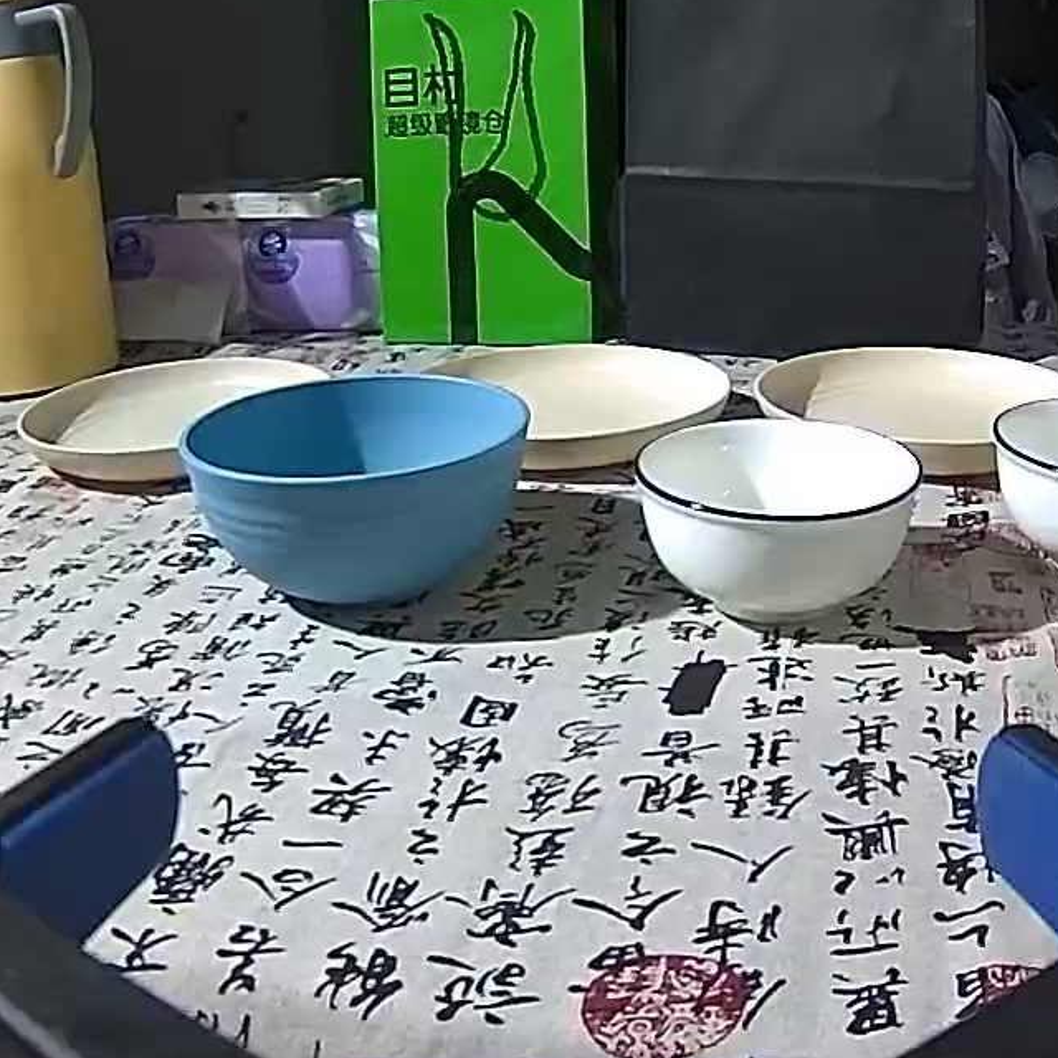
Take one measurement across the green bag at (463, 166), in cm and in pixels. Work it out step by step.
Real size ≈ 18.8 cm
Edges: (375, 170), (613, 161)
Size in pixels = √((613 − 375)² + (170 − 161)²) = 238 px
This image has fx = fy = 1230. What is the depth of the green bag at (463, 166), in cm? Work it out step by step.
Distance from the camera = focal length × real size / size in pixels = 1230 × 18.8 / 238 = 97.2 cm
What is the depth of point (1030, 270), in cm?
150.6
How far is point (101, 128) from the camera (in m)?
3.251
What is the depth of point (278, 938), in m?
0.313
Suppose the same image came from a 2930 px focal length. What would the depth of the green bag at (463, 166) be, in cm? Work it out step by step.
Distance from the camera = focal length × real size / size in pixels = 2930 × 18.8 / 238 = 231.4 cm
